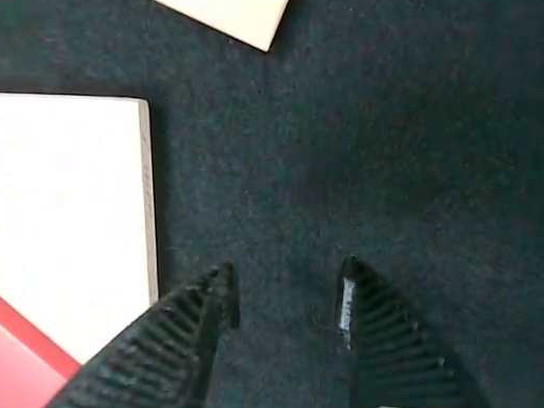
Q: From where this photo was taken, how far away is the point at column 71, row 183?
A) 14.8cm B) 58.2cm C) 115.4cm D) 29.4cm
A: A
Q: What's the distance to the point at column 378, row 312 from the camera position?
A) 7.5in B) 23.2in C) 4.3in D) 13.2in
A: C
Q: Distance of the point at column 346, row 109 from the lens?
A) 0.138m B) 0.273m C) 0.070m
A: A
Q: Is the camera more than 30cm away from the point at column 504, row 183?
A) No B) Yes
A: A
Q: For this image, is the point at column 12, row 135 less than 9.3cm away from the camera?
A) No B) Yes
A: A
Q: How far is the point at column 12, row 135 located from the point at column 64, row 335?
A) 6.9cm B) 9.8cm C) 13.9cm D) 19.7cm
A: A
